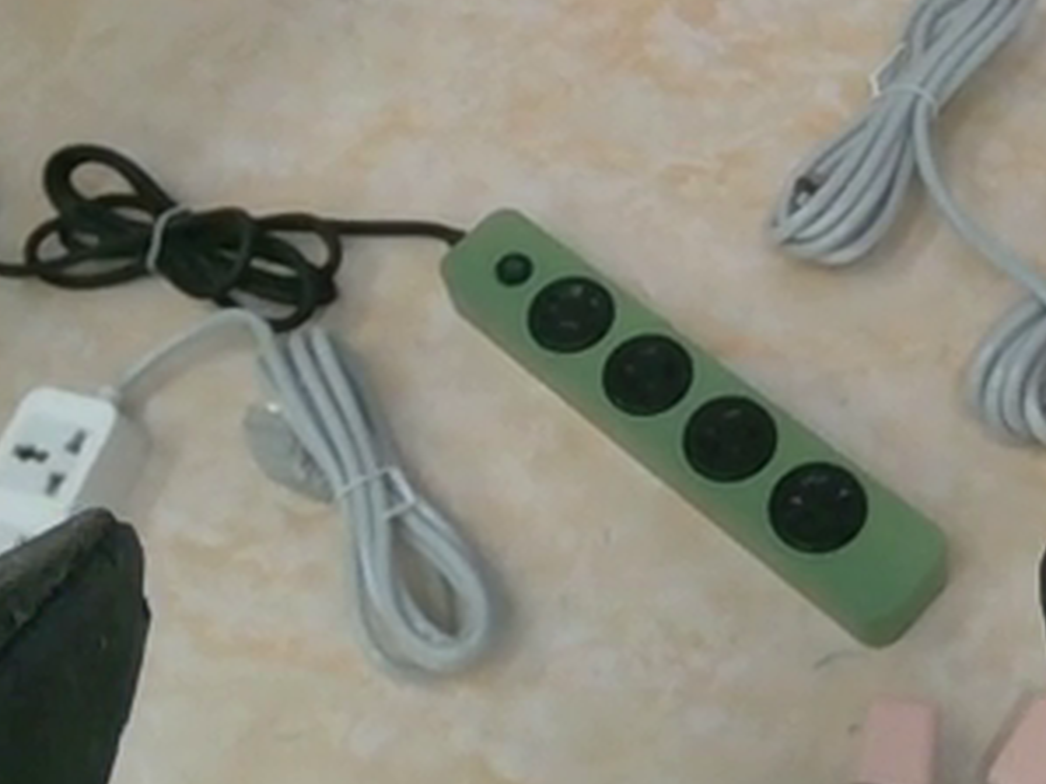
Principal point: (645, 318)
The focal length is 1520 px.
**Question:** In the camera's frame, with x right, y down, z forward, what is the (x, y, z) position of the green power strip in cm?
**Answer:** 7.0, 8.0, 56.4

